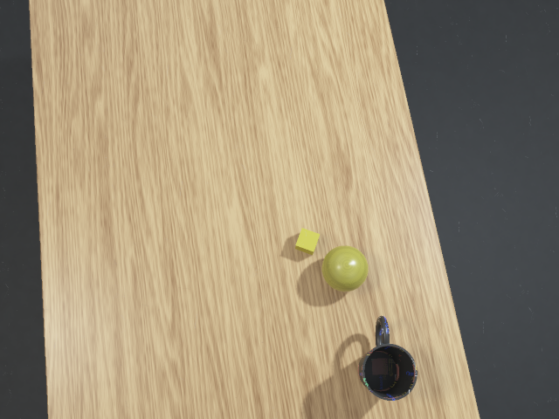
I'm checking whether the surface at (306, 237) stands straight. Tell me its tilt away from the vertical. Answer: about 90°
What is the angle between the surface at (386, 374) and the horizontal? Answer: about 0°
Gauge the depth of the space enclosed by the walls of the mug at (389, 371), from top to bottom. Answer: about 90 millimeters
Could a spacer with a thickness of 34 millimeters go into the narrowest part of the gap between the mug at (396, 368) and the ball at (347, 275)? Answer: yes
